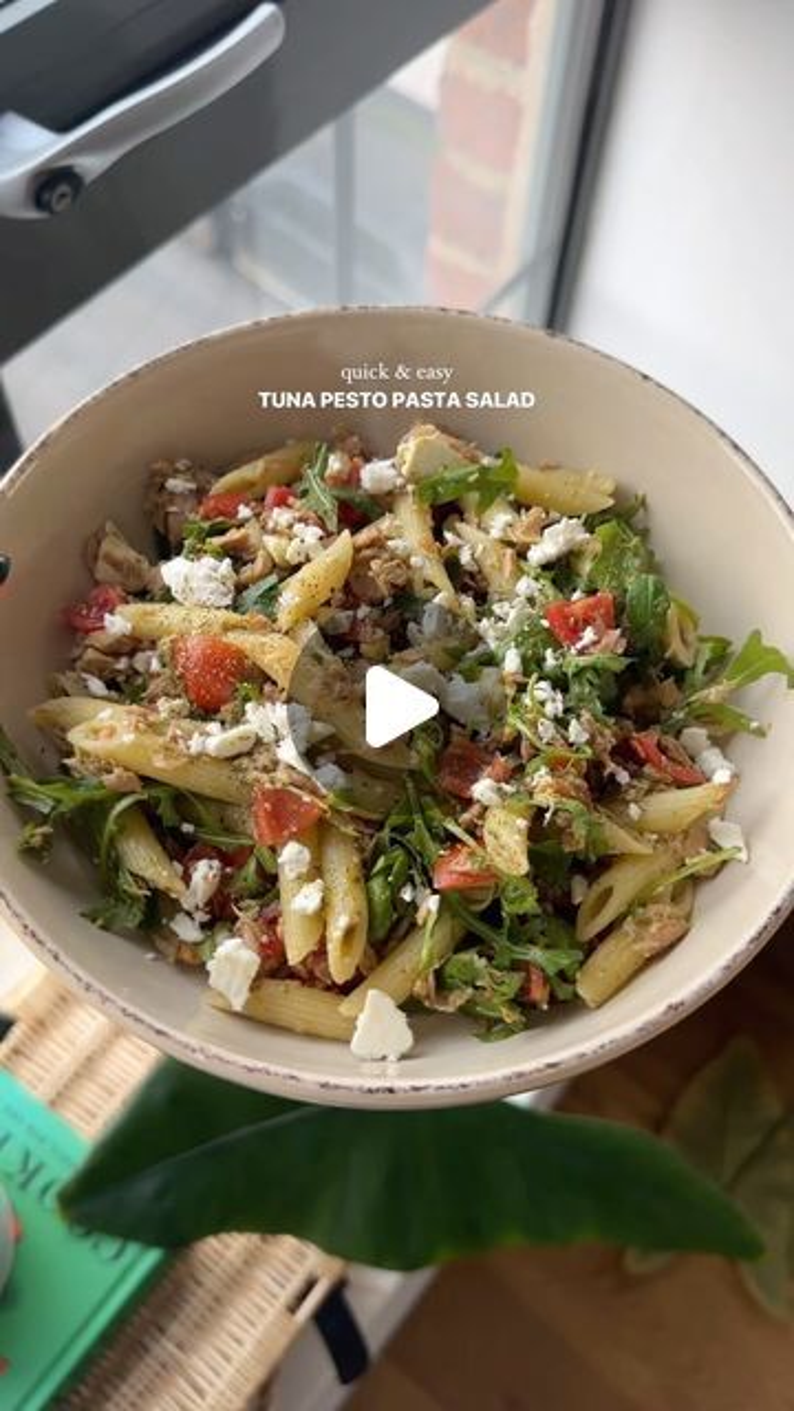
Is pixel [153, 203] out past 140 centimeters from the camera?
No.

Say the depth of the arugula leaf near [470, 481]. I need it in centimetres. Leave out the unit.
63.3

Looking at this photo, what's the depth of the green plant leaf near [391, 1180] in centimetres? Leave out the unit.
67.7

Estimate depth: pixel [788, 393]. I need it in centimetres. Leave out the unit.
90.7

